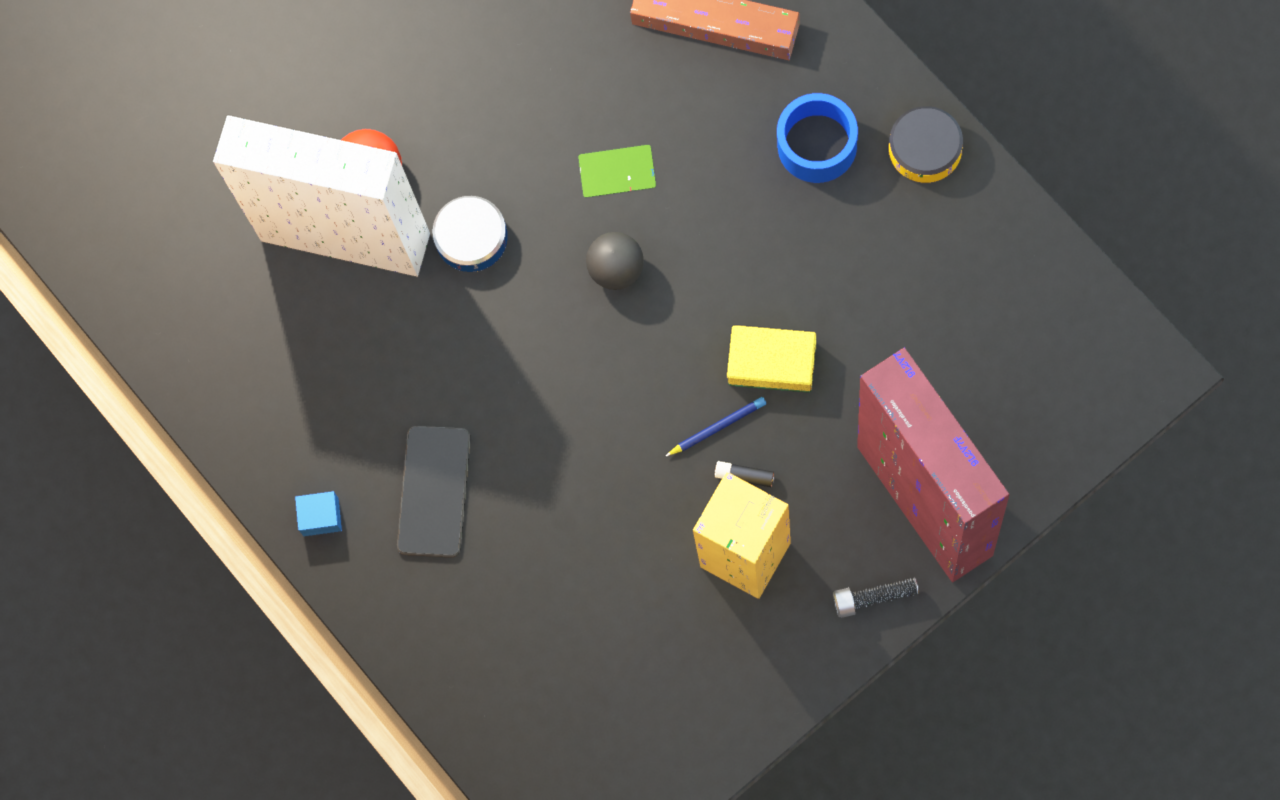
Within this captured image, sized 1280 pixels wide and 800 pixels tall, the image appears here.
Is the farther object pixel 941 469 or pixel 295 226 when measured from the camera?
pixel 295 226

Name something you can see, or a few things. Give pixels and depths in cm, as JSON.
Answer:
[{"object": "box", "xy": [929, 465], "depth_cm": 290.4}, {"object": "can", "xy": [925, 144], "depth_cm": 327.6}]

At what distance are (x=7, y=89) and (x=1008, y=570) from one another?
5.168 feet

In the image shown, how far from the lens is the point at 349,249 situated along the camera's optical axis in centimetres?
327.1

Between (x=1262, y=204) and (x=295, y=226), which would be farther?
(x=1262, y=204)

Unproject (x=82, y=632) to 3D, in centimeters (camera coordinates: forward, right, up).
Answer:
(412.3, -81.4, -33.9)

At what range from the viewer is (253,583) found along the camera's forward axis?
272.6 centimetres

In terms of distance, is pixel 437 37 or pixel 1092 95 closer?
pixel 437 37

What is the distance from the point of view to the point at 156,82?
3396 millimetres

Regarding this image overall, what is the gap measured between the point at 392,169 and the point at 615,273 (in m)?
0.314

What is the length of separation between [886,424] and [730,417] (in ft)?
1.017

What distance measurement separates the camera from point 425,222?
3284 millimetres

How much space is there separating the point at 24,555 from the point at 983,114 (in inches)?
61.80

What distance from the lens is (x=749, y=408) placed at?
323.2 cm

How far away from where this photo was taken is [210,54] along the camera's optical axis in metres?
3.402

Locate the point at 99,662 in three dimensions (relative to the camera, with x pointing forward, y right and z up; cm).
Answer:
(411.0, -78.6, -38.2)

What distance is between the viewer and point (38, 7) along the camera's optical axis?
3432mm

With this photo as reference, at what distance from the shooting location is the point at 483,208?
329.0 cm
